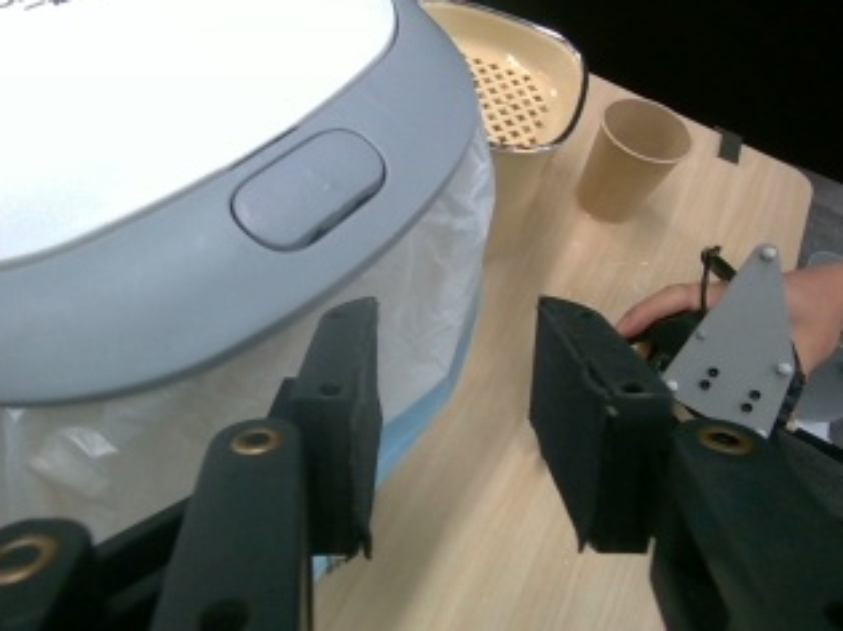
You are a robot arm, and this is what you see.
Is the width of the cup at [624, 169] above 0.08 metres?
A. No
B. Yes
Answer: A.
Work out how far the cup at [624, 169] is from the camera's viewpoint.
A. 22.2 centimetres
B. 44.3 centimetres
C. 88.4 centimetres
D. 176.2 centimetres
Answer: B.
